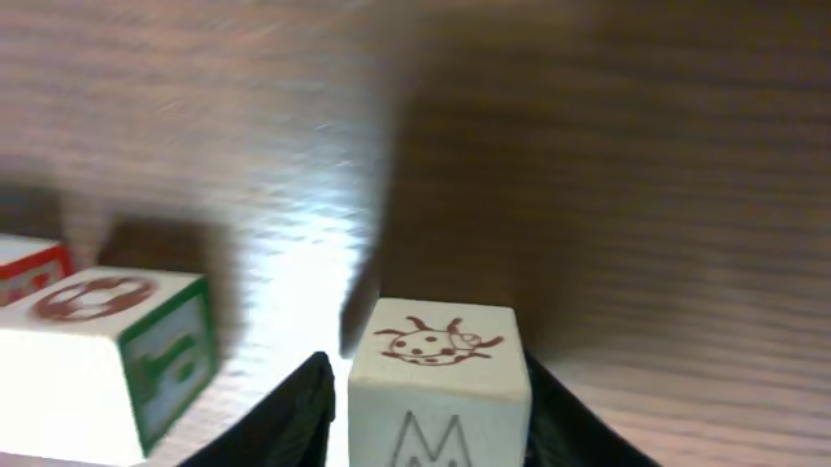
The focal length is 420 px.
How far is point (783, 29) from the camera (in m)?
0.07
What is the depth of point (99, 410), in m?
0.08
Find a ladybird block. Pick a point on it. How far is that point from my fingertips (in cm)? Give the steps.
Where the fingertips would meet: at (410, 386), depth ≈ 9.5 cm
Ladybird block: at (436, 376), depth ≈ 7.2 cm
Forward = object depth - fingertip depth = 7.2 - 9.5 = -2.3 cm
Right of the fingertips ≈ 0.5 cm
Down from the fingertips ≈ -1.0 cm
Distance = sqrt(forward^2 + right^2 + down^2) = sqrt((-2.3)^2 + 0.5^2 + (-1.0)^2) = 2.6 cm
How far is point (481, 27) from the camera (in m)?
0.08
